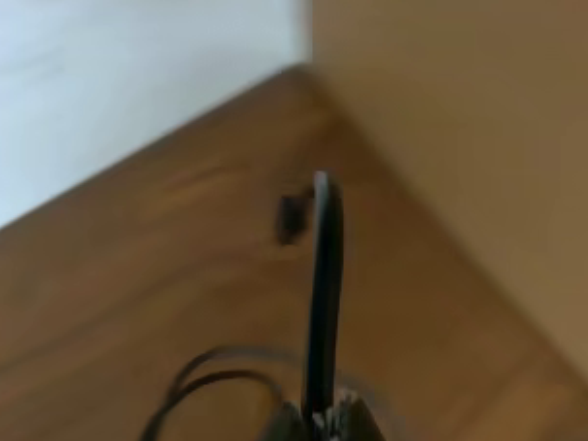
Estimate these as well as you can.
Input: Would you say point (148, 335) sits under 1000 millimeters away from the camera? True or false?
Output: True.
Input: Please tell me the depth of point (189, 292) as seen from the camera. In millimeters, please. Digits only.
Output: 440
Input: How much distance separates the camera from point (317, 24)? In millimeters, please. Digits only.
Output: 448
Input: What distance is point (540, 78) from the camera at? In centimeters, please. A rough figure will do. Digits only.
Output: 29
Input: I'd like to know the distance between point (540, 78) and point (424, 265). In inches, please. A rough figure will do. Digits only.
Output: 7
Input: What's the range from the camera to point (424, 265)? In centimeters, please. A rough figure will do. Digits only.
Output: 44
